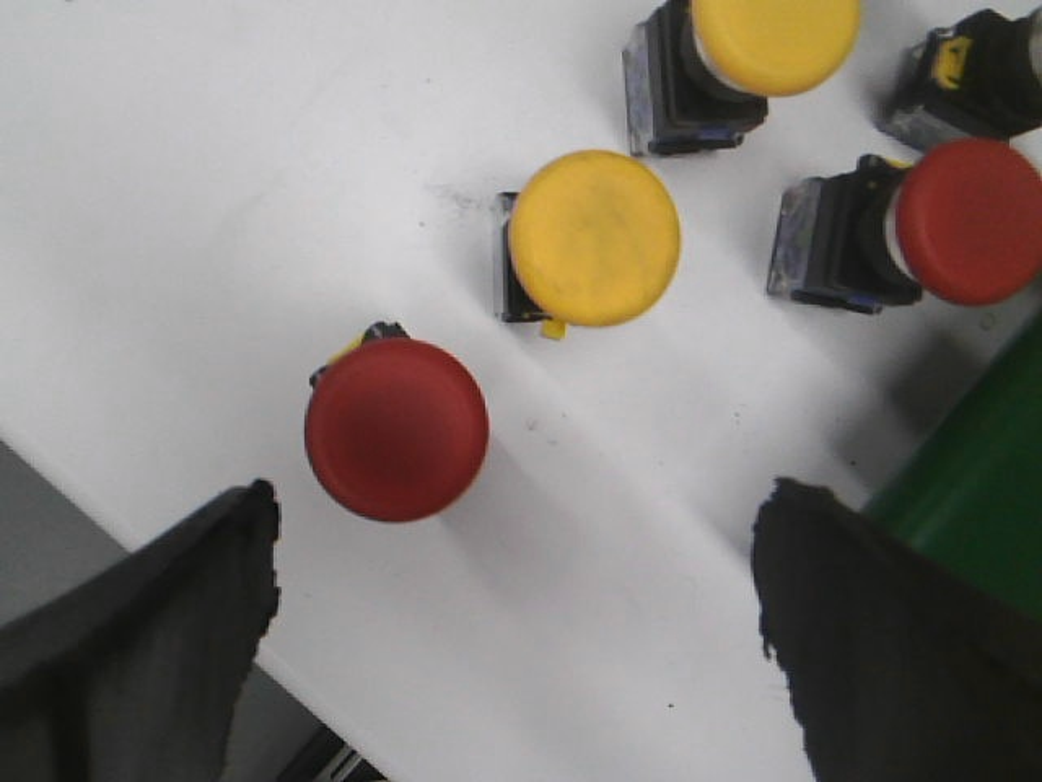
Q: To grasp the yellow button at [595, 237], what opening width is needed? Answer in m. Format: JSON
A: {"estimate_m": 0.037}
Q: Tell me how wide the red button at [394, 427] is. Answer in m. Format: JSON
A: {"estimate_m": 0.038}
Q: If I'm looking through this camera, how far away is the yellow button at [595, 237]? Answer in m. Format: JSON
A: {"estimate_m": 0.172}
